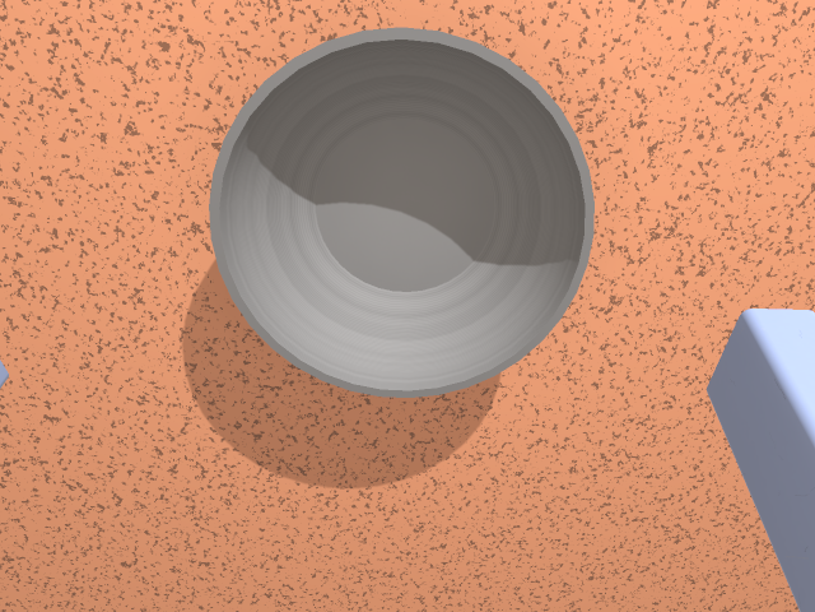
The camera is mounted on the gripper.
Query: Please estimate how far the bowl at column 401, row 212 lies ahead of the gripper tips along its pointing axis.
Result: 12.4 centimeters from the fingertips.
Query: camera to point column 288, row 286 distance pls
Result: That's 21.4 centimeters.
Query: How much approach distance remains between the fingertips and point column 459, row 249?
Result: 12.1 centimeters ahead.
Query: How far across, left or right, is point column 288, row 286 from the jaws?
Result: It comes to 4.2 centimeters to the left.
